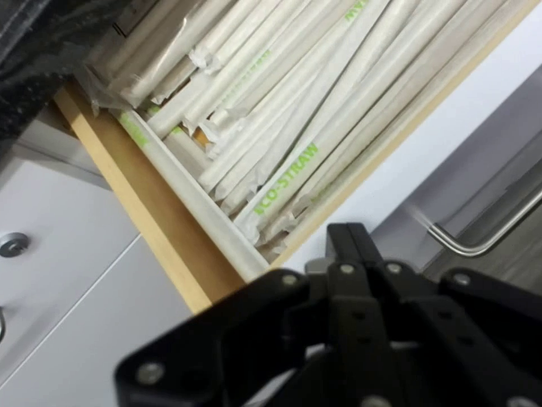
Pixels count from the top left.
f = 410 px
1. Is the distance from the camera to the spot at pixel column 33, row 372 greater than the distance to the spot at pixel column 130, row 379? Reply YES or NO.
YES
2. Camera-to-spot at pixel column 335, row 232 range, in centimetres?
15.6 cm
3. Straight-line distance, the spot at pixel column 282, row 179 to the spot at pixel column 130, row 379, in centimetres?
17.8 cm
